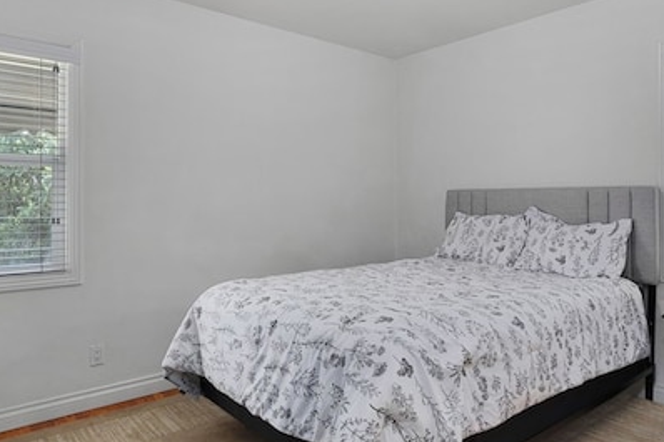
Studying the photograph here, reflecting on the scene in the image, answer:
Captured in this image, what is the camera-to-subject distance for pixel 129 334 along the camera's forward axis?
11.0 feet

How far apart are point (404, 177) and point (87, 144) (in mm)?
2580

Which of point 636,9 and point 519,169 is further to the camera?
point 519,169

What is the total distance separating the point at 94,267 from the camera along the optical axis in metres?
3.22

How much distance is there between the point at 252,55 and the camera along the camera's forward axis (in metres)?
3.81

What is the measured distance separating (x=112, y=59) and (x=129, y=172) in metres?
0.68

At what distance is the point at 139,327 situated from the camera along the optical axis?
3.40 meters

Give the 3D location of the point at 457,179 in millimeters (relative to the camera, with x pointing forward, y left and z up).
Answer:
(4176, -1058, 350)

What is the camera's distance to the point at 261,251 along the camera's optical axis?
12.7 ft

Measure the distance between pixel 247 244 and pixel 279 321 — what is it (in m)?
1.70

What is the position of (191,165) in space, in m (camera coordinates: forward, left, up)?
(3.55, 0.91, 0.37)

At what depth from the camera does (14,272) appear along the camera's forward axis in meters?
3.02

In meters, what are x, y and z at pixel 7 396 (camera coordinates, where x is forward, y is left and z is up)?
(2.98, 1.68, -0.91)

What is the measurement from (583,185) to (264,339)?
234 cm

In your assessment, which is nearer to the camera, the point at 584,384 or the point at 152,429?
the point at 584,384

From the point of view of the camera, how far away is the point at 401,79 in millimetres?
4681

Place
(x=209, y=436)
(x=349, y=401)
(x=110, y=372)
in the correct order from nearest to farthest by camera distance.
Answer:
(x=349, y=401)
(x=209, y=436)
(x=110, y=372)

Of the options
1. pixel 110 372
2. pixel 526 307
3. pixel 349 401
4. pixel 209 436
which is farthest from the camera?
pixel 110 372

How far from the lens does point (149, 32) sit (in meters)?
3.35

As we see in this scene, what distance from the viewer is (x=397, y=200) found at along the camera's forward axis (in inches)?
188

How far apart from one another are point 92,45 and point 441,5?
7.13ft

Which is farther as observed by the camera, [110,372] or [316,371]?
[110,372]

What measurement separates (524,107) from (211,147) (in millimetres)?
2258
